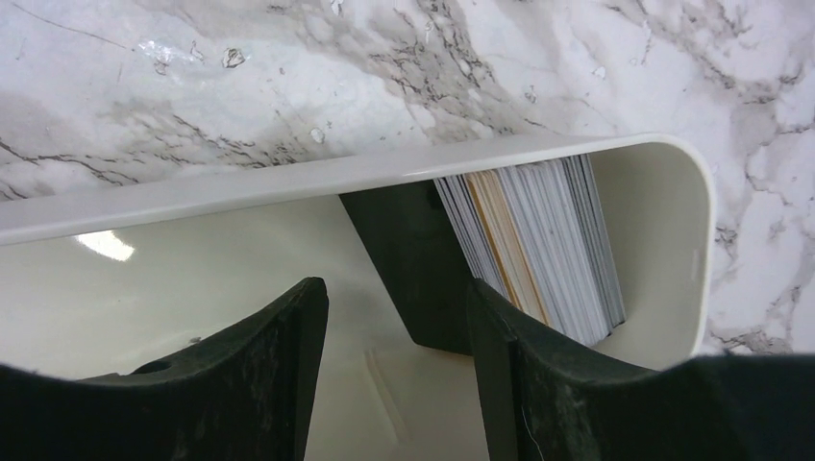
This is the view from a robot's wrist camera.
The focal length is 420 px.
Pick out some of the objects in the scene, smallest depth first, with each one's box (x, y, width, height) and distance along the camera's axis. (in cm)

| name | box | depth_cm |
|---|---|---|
| white card stack | [435, 156, 190, 190] | 15.2 |
| white plastic bin | [0, 134, 714, 327] | 16.1 |

